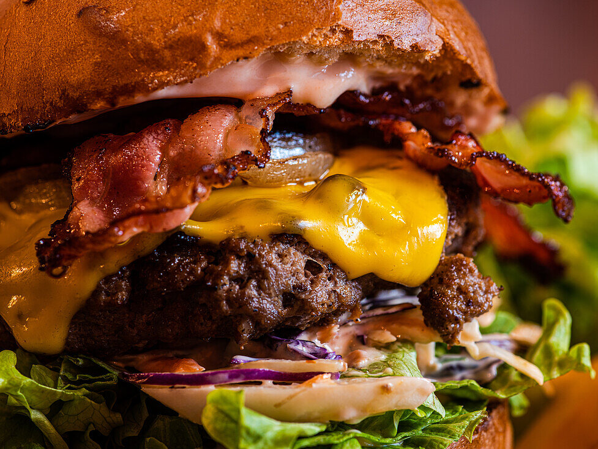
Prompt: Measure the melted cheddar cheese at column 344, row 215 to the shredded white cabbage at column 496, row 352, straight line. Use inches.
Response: about 2.0 inches

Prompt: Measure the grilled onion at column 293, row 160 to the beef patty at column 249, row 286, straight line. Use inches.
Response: about 1.2 inches

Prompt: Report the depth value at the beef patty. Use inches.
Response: about 6.7 inches

